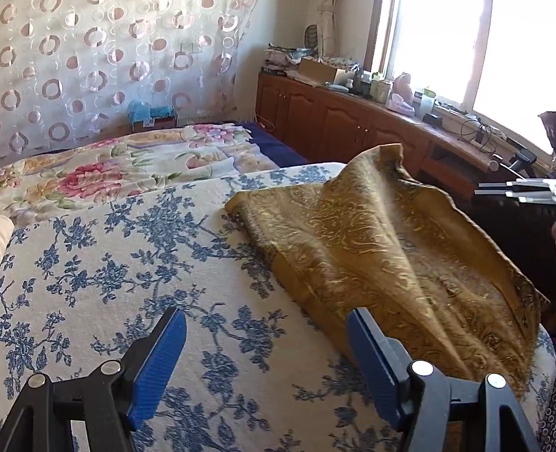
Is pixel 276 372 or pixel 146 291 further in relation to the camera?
pixel 146 291

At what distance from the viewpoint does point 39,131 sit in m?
1.225

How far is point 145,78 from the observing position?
4.986 ft

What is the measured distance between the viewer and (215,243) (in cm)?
26.1

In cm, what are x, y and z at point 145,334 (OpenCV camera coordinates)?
(-9.3, 7.5, 16.9)

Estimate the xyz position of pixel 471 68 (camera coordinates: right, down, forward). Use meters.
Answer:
(1.118, -0.925, 1.128)

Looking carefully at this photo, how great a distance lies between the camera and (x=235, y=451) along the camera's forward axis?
119mm

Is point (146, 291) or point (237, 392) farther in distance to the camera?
point (146, 291)

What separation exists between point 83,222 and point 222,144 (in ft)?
3.155

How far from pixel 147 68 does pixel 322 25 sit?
126.2 cm

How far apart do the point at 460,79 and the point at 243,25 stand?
148.3 cm

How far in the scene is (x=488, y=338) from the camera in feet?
0.579

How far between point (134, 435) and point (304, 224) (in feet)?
0.750

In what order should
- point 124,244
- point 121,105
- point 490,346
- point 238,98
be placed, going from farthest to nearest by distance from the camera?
point 238,98
point 121,105
point 124,244
point 490,346

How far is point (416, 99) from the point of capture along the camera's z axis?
1.364m

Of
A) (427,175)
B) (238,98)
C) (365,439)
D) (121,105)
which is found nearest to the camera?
(365,439)

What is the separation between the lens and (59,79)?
1.147 metres

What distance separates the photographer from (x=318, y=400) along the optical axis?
15.3 cm

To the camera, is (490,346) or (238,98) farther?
(238,98)

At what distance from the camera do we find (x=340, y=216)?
0.855 feet

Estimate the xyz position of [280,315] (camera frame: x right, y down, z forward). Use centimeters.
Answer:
(0.3, 6.8, 20.6)

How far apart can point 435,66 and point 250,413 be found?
74.78 inches

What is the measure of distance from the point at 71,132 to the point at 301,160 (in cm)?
150.5
